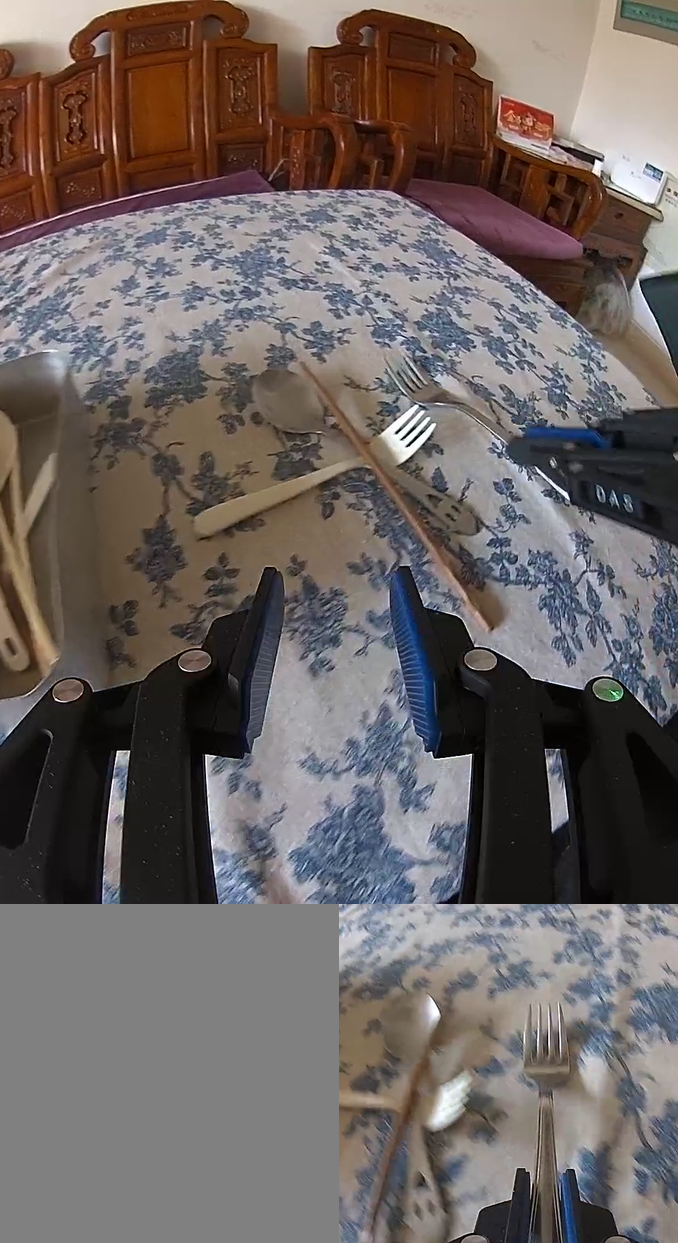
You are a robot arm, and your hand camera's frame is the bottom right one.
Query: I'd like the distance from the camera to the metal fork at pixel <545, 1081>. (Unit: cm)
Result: 18.2 cm, roughly.
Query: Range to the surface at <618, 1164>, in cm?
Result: Its depth is about 14.9 cm.
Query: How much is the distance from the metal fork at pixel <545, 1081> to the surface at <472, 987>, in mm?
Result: I'd say 106 mm.
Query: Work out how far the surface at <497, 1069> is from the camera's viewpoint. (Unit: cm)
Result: About 19.4 cm.
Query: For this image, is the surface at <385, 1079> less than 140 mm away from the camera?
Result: No.
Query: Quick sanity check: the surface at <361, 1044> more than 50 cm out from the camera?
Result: No.
